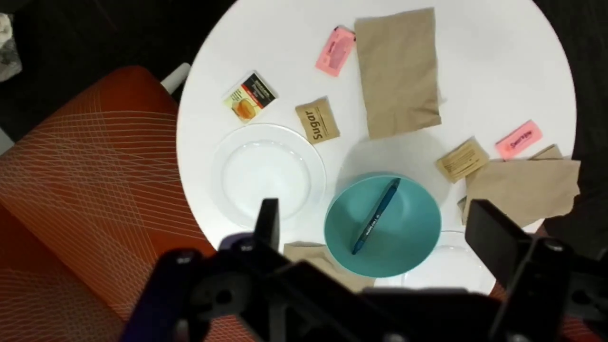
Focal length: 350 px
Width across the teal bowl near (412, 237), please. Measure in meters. The teal bowl near (412, 237): about 0.167 m.
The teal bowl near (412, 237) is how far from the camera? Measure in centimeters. I'd estimate 54.3 cm.
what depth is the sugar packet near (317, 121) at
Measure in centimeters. About 51.1 cm from the camera.
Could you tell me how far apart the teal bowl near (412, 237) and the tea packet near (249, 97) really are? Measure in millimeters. Straight line: 327 mm.
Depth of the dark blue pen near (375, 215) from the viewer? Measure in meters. About 0.536 m.
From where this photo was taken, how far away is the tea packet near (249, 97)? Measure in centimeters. Approximately 50.1 cm.
